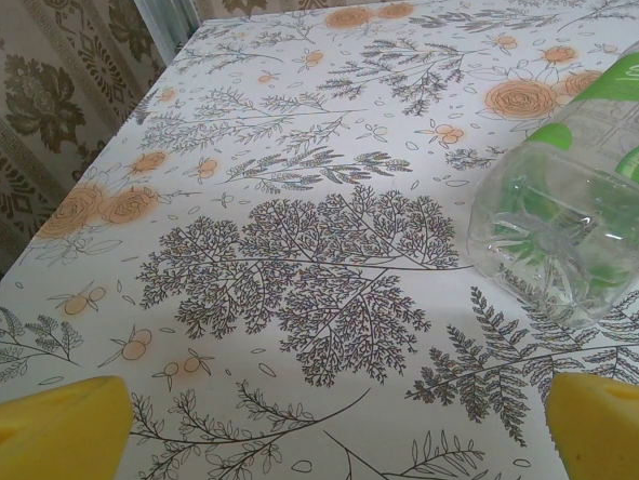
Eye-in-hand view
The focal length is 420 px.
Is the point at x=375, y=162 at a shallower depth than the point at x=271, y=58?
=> yes
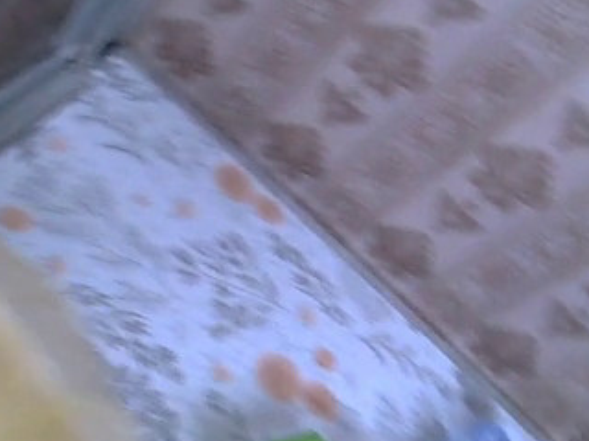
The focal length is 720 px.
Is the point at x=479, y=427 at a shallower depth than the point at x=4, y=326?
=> no
